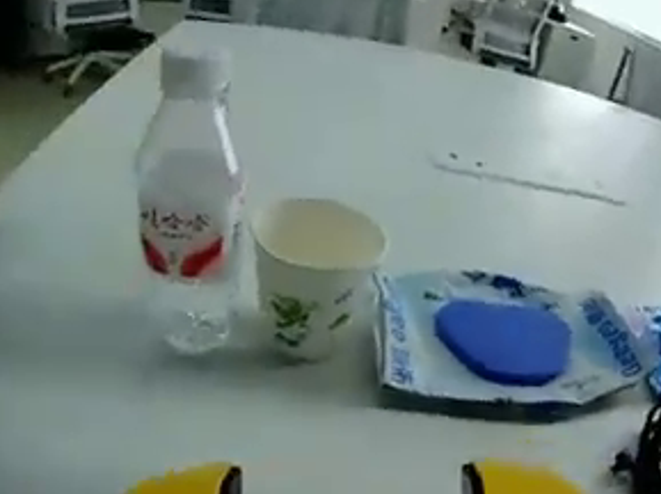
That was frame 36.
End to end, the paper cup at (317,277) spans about 93 millimeters.
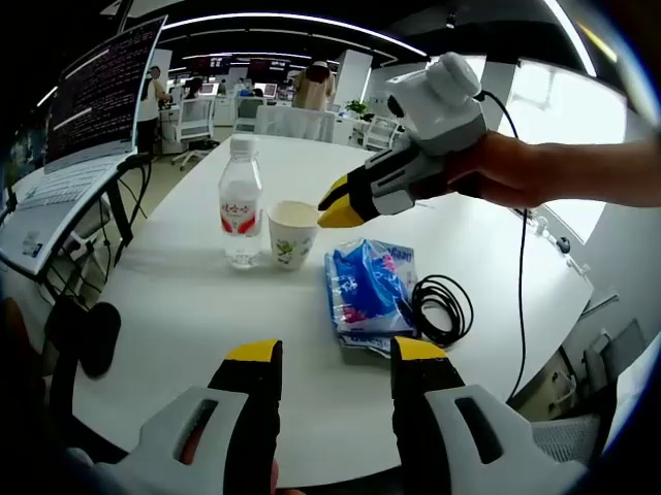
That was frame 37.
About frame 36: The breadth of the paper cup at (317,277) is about 61 millimeters.
